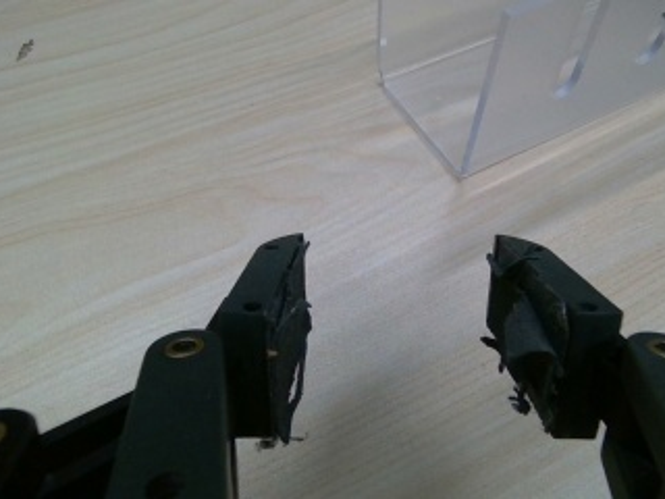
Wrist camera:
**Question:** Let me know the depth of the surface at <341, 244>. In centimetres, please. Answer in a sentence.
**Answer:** Relative to the camera, the surface at <341, 244> sits at a depth of 16.6 centimetres.

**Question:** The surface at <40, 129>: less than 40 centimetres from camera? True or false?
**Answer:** True.

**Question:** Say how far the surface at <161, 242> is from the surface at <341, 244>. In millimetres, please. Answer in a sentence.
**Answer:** distance from the surface at <161, 242> to the surface at <341, 244> is roughly 67 millimetres

